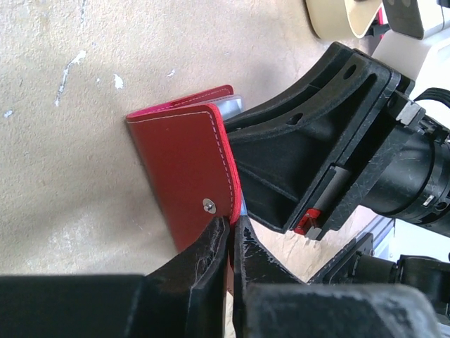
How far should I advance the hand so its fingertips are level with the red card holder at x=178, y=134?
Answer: 0.026 metres
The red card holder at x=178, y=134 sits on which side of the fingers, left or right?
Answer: left
